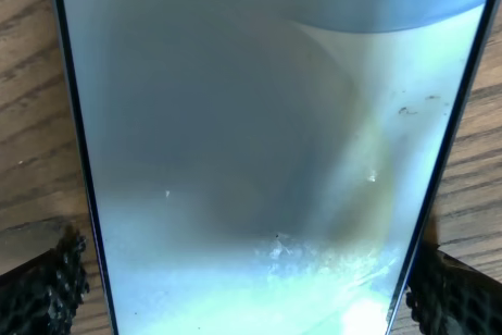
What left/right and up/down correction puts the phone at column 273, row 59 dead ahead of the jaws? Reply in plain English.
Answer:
To point right at the phone, I need to shift 0.5 cm to the right and 5.6 cm up.
